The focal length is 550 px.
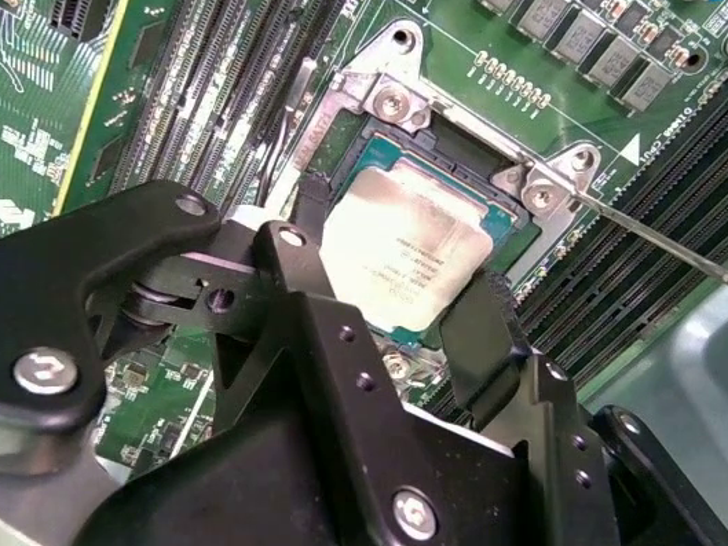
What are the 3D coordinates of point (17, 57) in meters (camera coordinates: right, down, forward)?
(-0.086, -0.053, 0.134)

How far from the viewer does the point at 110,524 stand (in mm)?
53

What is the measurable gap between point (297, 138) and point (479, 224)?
0.174 feet

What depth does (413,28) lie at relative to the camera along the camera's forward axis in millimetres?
128

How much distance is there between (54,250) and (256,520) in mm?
47

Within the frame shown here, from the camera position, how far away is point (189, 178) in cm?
14.7

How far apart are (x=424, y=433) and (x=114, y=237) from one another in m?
0.06

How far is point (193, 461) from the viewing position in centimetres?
6.2

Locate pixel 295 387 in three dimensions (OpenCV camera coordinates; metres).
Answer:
(-0.010, 0.017, 0.080)

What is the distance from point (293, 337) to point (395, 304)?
79 millimetres

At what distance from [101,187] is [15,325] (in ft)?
0.28

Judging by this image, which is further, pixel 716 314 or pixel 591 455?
pixel 716 314

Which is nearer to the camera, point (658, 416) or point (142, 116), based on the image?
point (142, 116)

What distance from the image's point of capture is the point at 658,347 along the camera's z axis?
0.17 metres

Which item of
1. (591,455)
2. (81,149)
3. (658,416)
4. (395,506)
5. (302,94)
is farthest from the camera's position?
(658,416)

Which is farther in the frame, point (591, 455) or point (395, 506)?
point (591, 455)

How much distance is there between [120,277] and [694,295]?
160 millimetres

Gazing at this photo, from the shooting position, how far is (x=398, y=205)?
0.14m

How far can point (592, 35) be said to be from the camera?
0.12 meters

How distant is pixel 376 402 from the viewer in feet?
0.24

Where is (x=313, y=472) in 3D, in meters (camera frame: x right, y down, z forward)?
(-0.006, 0.025, 0.068)

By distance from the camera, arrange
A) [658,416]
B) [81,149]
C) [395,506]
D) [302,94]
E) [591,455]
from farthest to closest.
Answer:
[658,416]
[302,94]
[81,149]
[591,455]
[395,506]

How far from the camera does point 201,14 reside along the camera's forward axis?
126 mm
